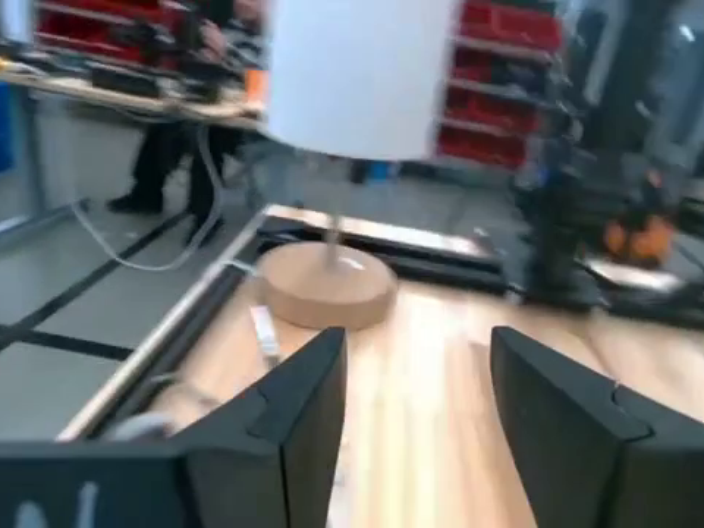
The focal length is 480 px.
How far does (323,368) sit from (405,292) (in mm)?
466

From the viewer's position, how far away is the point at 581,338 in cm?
50.6

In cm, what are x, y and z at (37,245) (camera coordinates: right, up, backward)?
(-139.7, 8.1, -218.2)

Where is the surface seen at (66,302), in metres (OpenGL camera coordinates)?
(-1.060, -0.146, -1.820)

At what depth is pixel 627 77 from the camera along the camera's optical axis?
46.2 centimetres

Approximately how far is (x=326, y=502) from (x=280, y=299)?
37.3 cm

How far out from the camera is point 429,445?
0.34 metres

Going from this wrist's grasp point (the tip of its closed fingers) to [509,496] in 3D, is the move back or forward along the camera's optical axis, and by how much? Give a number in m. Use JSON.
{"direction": "forward", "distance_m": 0.196}

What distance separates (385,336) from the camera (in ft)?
1.50

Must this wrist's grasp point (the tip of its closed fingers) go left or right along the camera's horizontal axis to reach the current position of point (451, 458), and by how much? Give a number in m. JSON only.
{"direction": "right", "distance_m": 0.054}

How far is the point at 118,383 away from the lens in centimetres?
32.8

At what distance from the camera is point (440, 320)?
0.50 metres

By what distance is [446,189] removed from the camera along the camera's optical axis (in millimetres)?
3864

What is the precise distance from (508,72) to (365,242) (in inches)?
149.71

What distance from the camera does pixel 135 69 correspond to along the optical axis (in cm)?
186.8

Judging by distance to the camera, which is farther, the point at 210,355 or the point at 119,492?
the point at 210,355

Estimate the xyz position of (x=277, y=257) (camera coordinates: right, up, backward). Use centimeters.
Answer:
(-7.7, 0.7, -50.7)

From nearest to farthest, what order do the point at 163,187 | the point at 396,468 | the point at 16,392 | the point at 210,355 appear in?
the point at 396,468
the point at 210,355
the point at 16,392
the point at 163,187

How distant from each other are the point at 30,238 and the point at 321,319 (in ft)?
7.51

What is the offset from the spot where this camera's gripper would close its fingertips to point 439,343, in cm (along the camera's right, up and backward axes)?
(6.9, -5.8, -34.9)

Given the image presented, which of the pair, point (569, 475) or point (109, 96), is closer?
point (569, 475)

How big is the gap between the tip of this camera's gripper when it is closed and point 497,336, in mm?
18

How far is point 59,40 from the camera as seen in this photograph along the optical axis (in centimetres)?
351.7

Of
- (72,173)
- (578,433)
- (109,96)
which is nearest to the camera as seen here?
(578,433)

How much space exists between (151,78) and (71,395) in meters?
1.14

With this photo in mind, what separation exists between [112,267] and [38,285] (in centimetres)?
28.2
